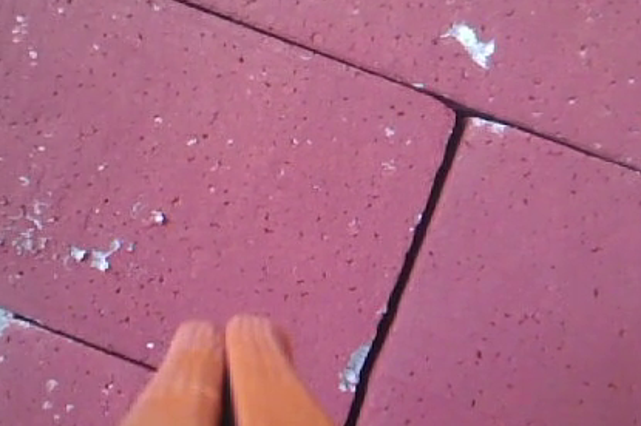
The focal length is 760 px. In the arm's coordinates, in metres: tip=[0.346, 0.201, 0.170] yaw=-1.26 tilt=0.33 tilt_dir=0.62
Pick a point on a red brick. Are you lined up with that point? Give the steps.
Red brick: at (113, 105)
Spot straight below the gripper: (265, 251)
Error right in the picture ≈ -0.054 m
Error up in the picture ≈ 0.048 m
Picture right, in the arm's axes = (cos(yaw), sin(yaw)) = (cos(-1.26), sin(-1.26)) = (0.306, -0.952)
Picture up, in the arm's axes = (-sin(yaw), cos(yaw)) = (0.952, 0.306)
Move = error right · picture right + error up · picture up = -0.054 · (0.306, -0.952) + 0.048 · (0.952, 0.306) = (0.029, 0.066) m
New position = tip + move = (0.346, 0.201) + (0.029, 0.066) = (0.375, 0.267) m
Length of the move = √(0.029² + 0.066²) = 0.072 m
Lined up (within 0.02 m)? 0.072 ≥ 0.02, so no
